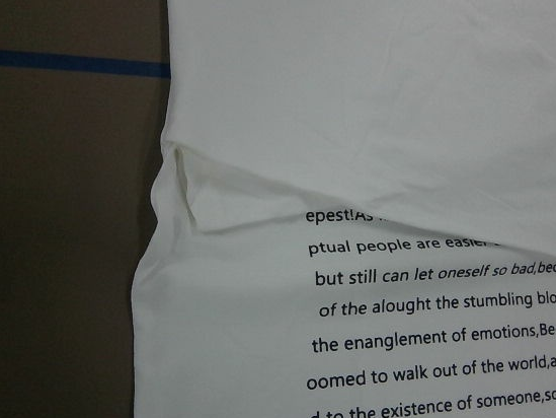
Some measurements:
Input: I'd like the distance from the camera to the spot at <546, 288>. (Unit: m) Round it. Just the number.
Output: 0.35
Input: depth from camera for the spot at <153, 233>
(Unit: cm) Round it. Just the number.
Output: 29
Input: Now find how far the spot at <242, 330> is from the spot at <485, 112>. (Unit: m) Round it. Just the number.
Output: 0.24
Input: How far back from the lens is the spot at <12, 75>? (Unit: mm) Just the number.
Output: 284
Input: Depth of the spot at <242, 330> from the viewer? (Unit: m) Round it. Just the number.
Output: 0.29
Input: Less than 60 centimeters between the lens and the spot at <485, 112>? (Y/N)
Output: Y
